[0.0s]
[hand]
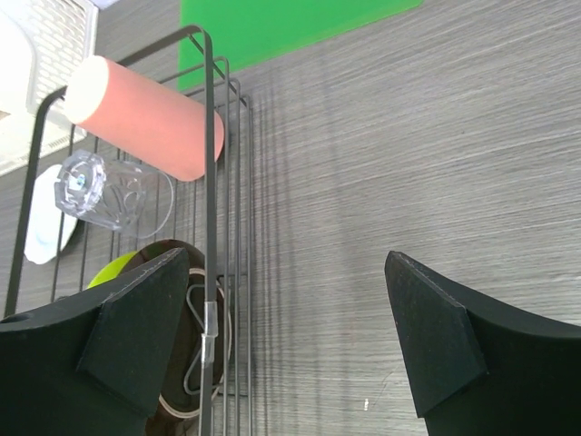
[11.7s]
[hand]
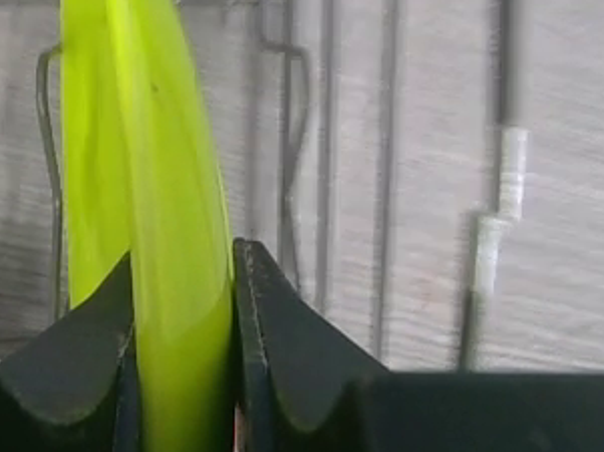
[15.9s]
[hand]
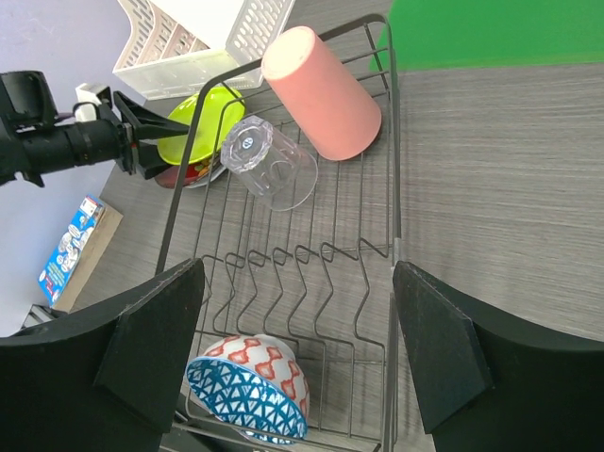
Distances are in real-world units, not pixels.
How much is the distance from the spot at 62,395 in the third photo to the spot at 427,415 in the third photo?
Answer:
9.6 centimeters
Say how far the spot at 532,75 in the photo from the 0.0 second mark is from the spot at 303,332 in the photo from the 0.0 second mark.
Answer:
28.3 centimeters
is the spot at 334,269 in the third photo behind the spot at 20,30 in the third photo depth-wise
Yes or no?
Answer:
no
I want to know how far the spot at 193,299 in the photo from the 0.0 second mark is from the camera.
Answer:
27.2 centimeters
